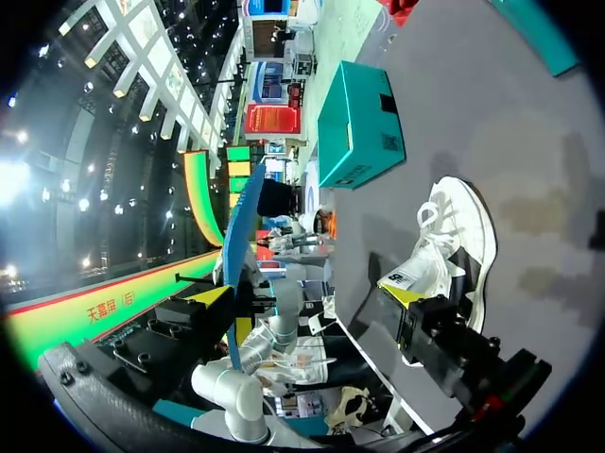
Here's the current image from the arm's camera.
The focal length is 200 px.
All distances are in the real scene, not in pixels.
Operator: Give me the direct distance from the spot at 258,64 to the spot at 375,155. Round it.
Robot: 29 feet.
Operator: Need depth of the spot at 205,77 from the camera. Round it.
Robot: 20 feet.
Operator: Going by depth from the camera, is the spot at 401,355 the nearer one relative to the spot at 258,64? Answer yes or no.
Robot: Yes.
Operator: Determine whether the spot at 243,71 is positioned farther from the camera than the spot at 362,239. Answer yes or no.
Robot: Yes.
Operator: what depth is the spot at 224,131 at
Round it.
Robot: 25 feet.
Operator: Is the spot at 375,155 less than 0.6 feet out from the lens? Answer yes or no.
Robot: No.
